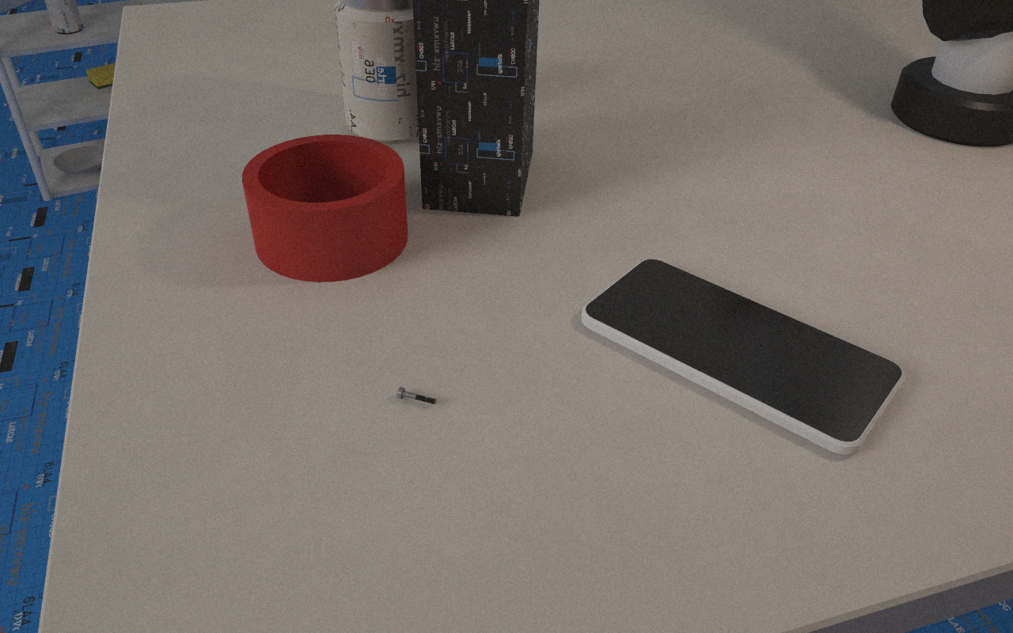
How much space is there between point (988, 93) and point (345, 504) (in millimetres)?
577

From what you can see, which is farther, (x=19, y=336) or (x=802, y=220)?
(x=19, y=336)

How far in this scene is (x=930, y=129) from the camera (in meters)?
0.648

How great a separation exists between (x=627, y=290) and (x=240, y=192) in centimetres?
27.5

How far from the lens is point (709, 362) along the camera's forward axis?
42.2 centimetres

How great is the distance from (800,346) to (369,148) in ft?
0.915

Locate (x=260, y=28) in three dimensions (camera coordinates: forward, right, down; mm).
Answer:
(812, -240, -281)

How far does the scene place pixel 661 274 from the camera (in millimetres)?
483

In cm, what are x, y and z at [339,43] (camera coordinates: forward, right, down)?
(59.0, -11.8, -19.4)

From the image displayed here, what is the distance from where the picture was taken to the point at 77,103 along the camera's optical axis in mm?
2118

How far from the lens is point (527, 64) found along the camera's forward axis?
19.59 inches

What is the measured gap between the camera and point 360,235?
1.549 feet

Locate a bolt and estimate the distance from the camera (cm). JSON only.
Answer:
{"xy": [414, 396], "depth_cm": 40.4}

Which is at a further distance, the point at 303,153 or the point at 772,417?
the point at 303,153

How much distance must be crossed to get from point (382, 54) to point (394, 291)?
0.638 ft

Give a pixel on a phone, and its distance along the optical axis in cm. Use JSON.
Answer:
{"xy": [749, 354], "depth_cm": 42.8}

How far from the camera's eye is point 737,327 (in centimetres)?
44.6

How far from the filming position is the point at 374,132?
0.613m

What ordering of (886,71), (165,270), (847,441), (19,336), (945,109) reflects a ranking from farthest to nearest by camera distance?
(19,336) > (886,71) > (945,109) > (165,270) > (847,441)
